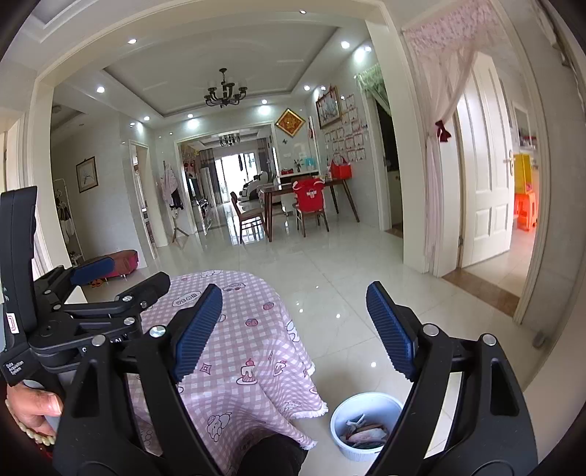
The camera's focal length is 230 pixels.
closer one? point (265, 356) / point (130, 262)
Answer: point (265, 356)
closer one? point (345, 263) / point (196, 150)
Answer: point (345, 263)
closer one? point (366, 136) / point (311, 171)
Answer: point (366, 136)
